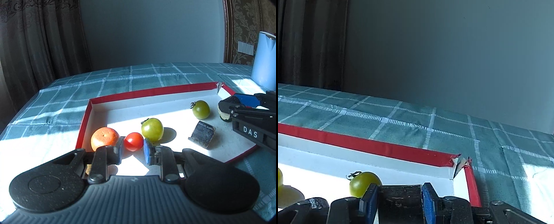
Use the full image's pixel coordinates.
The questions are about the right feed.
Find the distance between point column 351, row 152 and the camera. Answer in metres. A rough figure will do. 0.27 m or so.
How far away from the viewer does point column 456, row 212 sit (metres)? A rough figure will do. Point column 456, row 212 sits about 0.08 m away.
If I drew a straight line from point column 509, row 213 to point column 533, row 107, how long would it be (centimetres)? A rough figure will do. Looks like 98 cm.
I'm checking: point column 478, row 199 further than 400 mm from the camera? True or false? false
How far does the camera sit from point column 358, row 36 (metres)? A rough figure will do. Approximately 1.20 m.
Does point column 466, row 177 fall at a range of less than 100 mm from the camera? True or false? false
